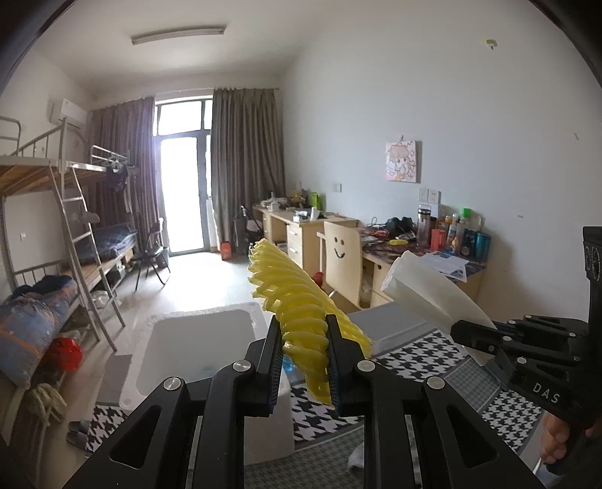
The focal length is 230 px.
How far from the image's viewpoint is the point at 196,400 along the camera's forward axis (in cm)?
6.3

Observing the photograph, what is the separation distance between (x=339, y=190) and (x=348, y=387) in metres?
2.35

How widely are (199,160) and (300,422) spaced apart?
3.86 m

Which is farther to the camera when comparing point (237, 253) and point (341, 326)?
point (237, 253)

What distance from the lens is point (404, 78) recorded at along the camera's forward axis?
115.7cm

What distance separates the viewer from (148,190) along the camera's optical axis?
2.83 meters

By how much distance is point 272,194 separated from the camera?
11.372 ft

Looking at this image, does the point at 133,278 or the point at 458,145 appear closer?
the point at 458,145

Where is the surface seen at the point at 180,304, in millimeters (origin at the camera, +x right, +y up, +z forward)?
(-1228, -425, 2069)

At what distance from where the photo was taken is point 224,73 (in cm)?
270.7

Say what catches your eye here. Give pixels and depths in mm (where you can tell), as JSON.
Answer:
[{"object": "yellow foam net sleeve", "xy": [297, 296]}, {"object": "smiley-face chair", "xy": [342, 259], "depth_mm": 1283}, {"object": "white foam box", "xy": [195, 338], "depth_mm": 303}]

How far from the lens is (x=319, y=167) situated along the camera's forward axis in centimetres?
256.7

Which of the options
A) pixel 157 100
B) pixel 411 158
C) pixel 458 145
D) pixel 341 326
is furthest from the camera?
pixel 157 100

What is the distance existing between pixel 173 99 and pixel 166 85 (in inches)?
11.80

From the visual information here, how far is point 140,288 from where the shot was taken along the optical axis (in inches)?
91.88

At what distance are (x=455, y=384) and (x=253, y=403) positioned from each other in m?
0.44

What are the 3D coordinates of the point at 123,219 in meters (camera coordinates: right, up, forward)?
(-2.766, 0.651, 2.736)

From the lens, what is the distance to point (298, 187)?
319.9cm
